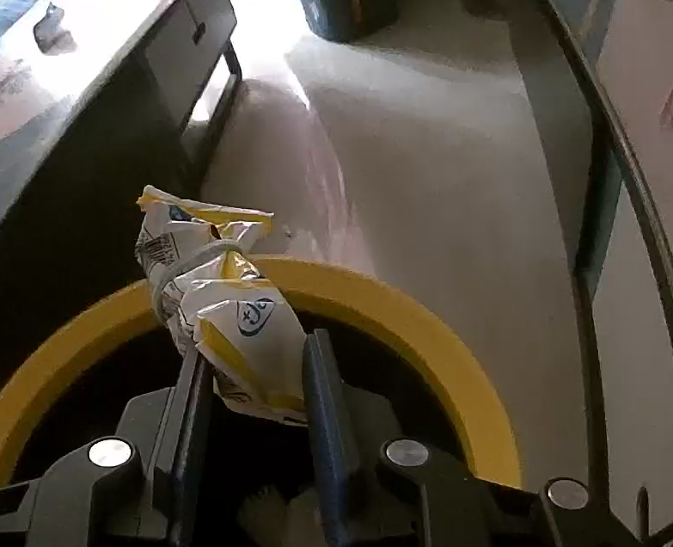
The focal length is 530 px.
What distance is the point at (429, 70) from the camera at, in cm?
132.7
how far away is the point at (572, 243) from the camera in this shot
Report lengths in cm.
68.0
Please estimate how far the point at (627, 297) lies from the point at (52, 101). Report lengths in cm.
86.2
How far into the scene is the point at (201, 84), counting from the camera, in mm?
1190
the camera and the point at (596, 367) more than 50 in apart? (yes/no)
no
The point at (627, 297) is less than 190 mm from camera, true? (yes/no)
no
